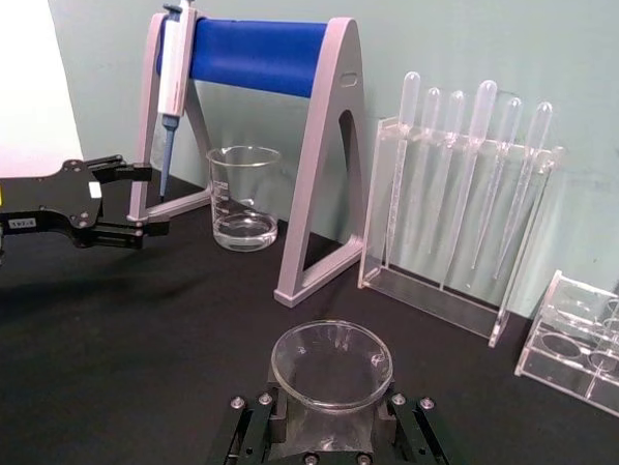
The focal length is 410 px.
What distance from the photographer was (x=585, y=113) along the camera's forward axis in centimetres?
34.2

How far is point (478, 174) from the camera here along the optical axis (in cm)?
40.7

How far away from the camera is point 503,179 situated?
0.395 meters

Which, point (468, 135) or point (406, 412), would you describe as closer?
point (406, 412)

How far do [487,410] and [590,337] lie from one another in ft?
0.454

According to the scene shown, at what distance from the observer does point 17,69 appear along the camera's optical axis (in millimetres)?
867

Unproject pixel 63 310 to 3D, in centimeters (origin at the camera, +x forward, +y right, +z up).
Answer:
(40.5, -24.7, -7.8)

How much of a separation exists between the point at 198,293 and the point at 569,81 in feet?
1.324

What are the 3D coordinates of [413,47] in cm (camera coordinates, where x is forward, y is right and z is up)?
(41.7, 10.6, 18.9)

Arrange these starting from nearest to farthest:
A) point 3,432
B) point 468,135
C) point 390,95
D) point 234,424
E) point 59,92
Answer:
point 234,424 < point 3,432 < point 468,135 < point 390,95 < point 59,92

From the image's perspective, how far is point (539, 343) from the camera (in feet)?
1.214

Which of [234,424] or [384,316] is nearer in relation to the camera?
[234,424]

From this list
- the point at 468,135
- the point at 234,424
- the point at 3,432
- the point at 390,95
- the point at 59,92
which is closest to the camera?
the point at 234,424

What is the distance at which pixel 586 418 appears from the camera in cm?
31.4

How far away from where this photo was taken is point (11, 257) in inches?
19.31

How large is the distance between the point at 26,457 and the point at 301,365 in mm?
233

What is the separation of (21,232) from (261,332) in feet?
0.718

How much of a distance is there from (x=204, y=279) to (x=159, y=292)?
5.1cm

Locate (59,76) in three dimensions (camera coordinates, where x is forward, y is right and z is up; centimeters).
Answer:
(93.1, -57.2, 35.8)

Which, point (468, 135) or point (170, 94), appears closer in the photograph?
point (468, 135)

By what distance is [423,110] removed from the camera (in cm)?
37.7

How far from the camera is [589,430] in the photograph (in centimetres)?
30.5

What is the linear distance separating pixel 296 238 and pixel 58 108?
84.2 cm
